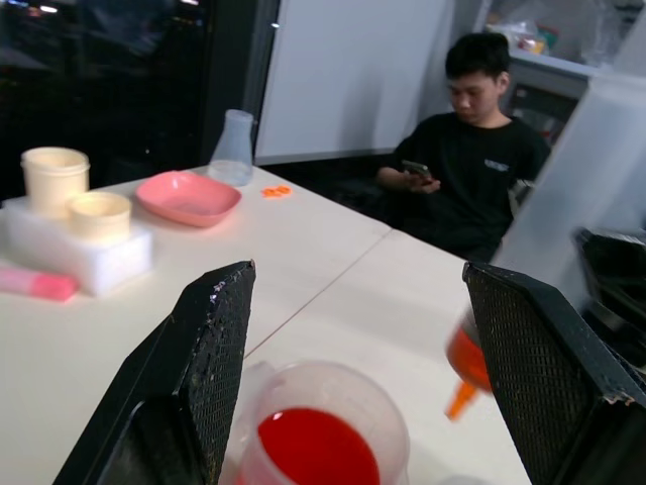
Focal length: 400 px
the spot at pixel <258, 207> depth (from camera)	71.8 cm
the spot at pixel <518, 314> z-depth	7.8 cm
camera range to the spot at pixel <222, 445>	7.5 cm
estimated depth of the spot at pixel <229, 343>	8.1 cm
viewer distance to the spot at pixel <225, 163>	75.3 cm
depth of the spot at pixel <552, 451>	6.6 cm
